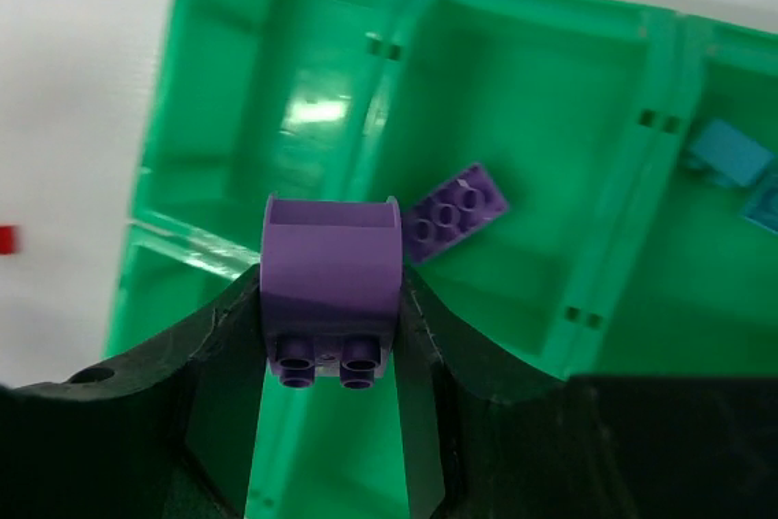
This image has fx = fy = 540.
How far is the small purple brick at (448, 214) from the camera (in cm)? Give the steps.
Real size ≈ 3.1 cm
Opposite edges: (434, 192), (464, 238)
Size in the image = sqrt((464 - 434)^2 + (238 - 192)^2) = 55 px
Distance from the camera = focal length * real size / size in the image = 540 * 3.1 / 55 = 30.4 cm
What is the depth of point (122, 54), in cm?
38.7
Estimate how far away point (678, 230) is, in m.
0.289
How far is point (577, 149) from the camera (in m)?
0.299
